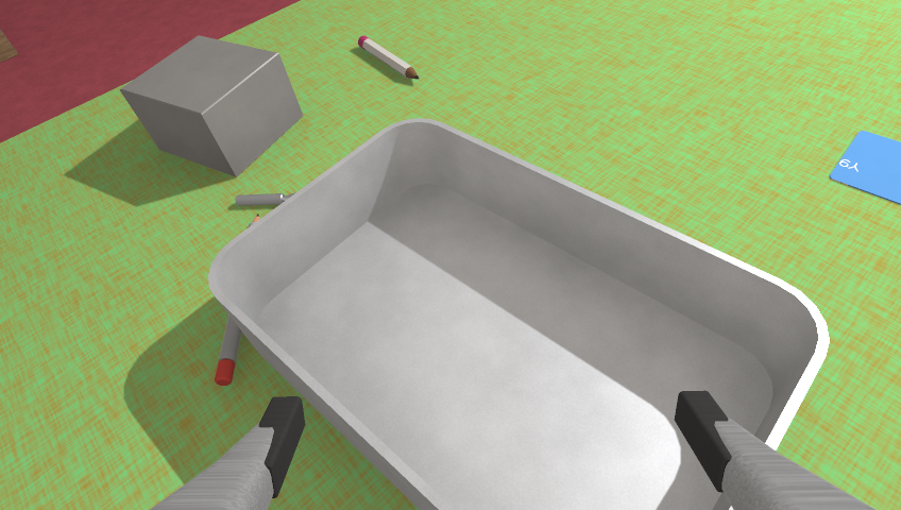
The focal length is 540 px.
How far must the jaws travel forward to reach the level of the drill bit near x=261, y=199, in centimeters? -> Approx. 21.4 cm.
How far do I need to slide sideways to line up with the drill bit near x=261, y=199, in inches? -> 5.3 in left.
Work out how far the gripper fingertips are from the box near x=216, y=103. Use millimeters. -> Approx. 288 mm.
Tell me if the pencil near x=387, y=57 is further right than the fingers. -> No.
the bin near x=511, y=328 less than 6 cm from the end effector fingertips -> No.
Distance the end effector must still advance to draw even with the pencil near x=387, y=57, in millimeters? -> Approx. 344 mm.
